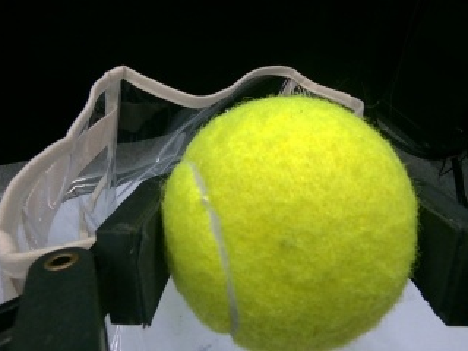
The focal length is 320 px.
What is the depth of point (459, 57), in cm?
120.8
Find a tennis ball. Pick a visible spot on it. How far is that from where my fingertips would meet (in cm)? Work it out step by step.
Where the fingertips would meet: at (280, 193), depth: about 11.2 cm
Tennis ball: at (288, 205), depth: about 6.2 cm
Ahead = object depth - fingertip depth = 6.2 - 11.2 = -5.0 cm
Right of the fingertips: about -0.2 cm
Down from the fingertips: about -0.1 cm
Straight-line distance = sqrt(ahead^2 + right^2 + down^2) = sqrt((-5.0)^2 + (-0.2)^2 + (-0.1)^2) = 5.0 cm
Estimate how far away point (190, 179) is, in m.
0.070
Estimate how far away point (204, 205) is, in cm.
6.6
